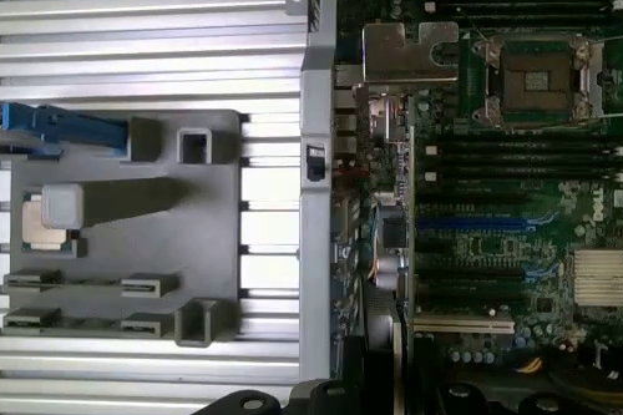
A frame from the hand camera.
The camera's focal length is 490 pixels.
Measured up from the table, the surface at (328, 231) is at 17.2 cm.
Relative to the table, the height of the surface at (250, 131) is 0.0 cm.
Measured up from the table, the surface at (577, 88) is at 2.4 cm.
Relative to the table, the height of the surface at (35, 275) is 2.8 cm.
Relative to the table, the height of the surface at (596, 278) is 2.8 cm.
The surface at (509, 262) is 2.0 cm above the table.
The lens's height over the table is 43.1 cm.
